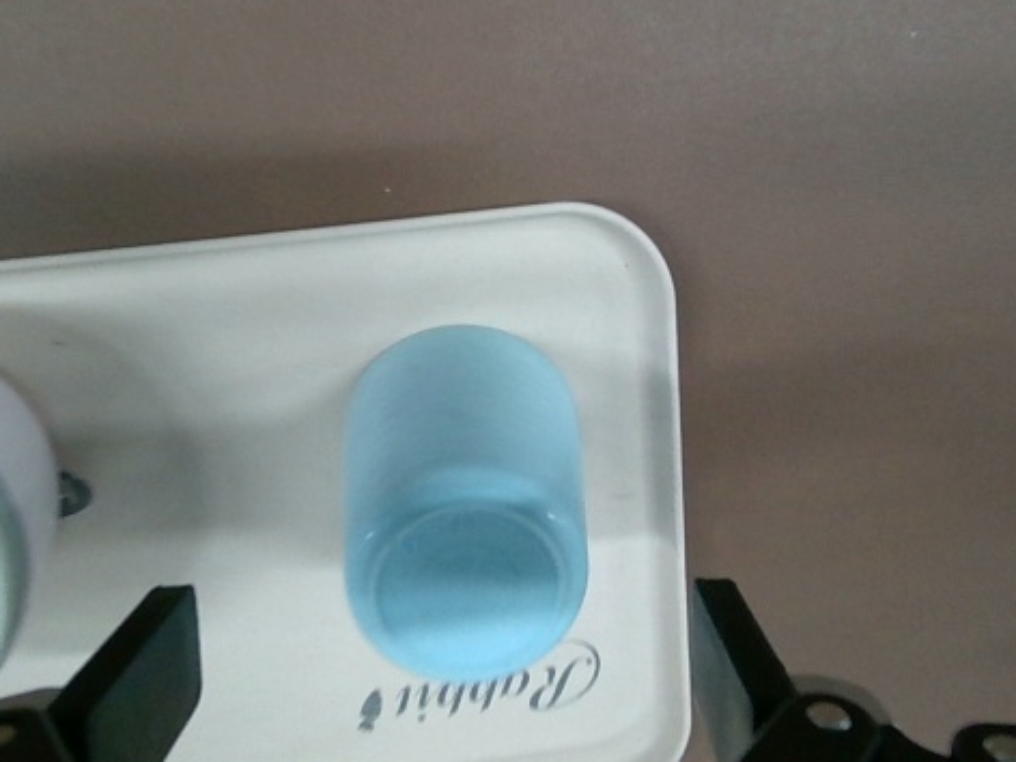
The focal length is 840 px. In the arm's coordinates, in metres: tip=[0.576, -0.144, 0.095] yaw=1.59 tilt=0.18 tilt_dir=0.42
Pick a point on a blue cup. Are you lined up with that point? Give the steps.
Blue cup: at (463, 433)
Going straight down, the gripper lands at: (448, 546)
Gap right in the image ~ 0.005 m
Gap up in the image ~ 0.015 m
Image right, in the arm's axes = (cos(yaw), sin(yaw)) = (cos(1.59), sin(1.59)) = (-0.019, 1.000)
Image up, in the arm's axes = (-sin(yaw), cos(yaw)) = (-1.000, -0.019)
Move = gap right * image right + gap up * image up = 0.005 * (-0.019, 1.000) + 0.015 * (-1.000, -0.019) = (-0.015, 0.005) m
New position = tip + move = (0.576, -0.144) + (-0.015, 0.005) = (0.561, -0.139) m
Length of the move = sqrt((-0.015)**2 + 0.005**2) = 0.016 m
Lined up (within 0.02 m)? 0.016 < 0.02, so yes
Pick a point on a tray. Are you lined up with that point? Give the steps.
Tray: at (186, 371)
Going straight down, the gripper lands at: (448, 546)
Gap right in the image ~ -0.079 m
Gap up in the image ~ 0.014 m
Image right, in the arm's axes = (cos(yaw), sin(yaw)) = (cos(1.59), sin(1.59)) = (-0.019, 1.000)
Image up, in the arm's axes = (-sin(yaw), cos(yaw)) = (-1.000, -0.019)
Move = gap right * image right + gap up * image up = -0.079 * (-0.019, 1.000) + 0.014 * (-1.000, -0.019) = (-0.012, -0.079) m
New position = tip + move = (0.576, -0.144) + (-0.012, -0.079) = (0.564, -0.223) m
Length of the move = sqrt((-0.012)**2 + (-0.079)**2) = 0.080 m
Lined up (within 0.02 m)? 0.080 >= 0.02, so no
